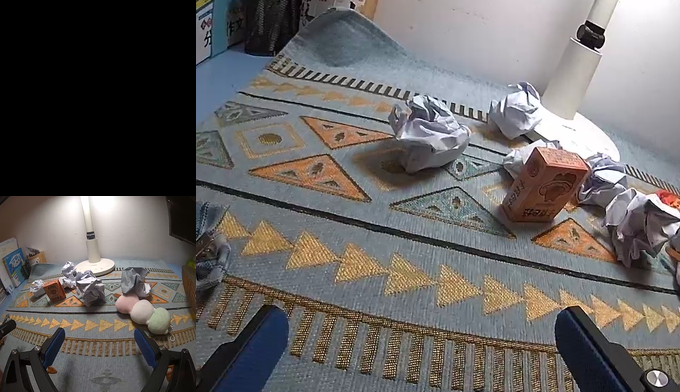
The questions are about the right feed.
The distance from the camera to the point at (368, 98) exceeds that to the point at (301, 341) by nineteen centimetres.
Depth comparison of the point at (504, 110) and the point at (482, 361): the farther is the point at (504, 110).
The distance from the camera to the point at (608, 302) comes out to twenty centimetres.
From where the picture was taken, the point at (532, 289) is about nineteen centimetres away.
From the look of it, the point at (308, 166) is twenty-one centimetres from the camera.
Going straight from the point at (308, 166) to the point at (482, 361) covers seventeen centimetres.
